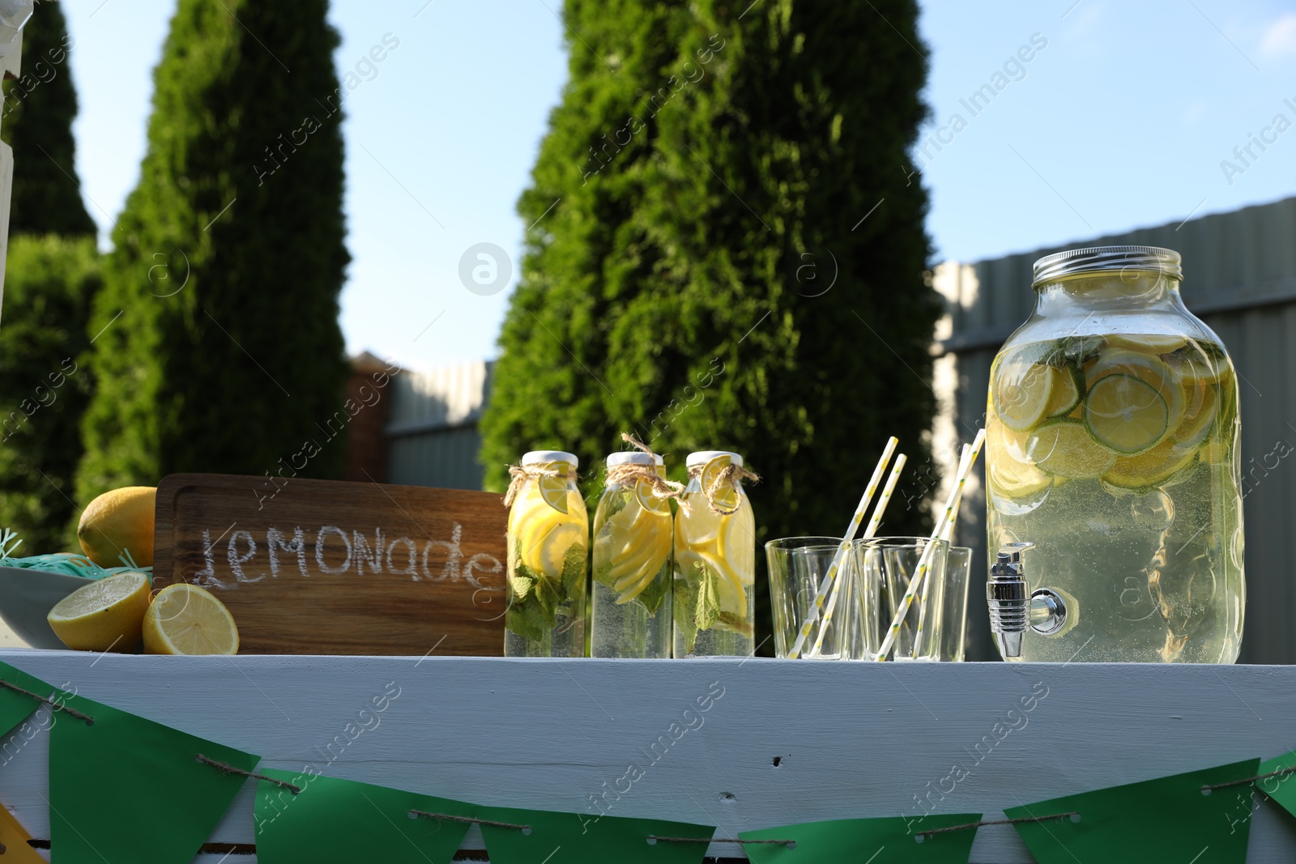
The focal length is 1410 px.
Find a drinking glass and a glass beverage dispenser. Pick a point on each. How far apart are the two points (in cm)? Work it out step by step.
Drinking glass: at (889, 592), depth ≈ 101.1 cm
Glass beverage dispenser: at (1114, 472), depth ≈ 97.1 cm
Offset across the image ≈ 17.3 cm
Depth offset = 101.1 - 97.1 = 4.0 cm
Total distance = √(offset across the image² + depth offset²) = √(17.3² + 4.0²) = 17.8 cm
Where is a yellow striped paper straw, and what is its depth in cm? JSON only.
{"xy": [930, 551], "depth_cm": 100.0}
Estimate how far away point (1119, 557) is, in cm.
96.9
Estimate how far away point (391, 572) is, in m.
1.057
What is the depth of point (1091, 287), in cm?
104.7
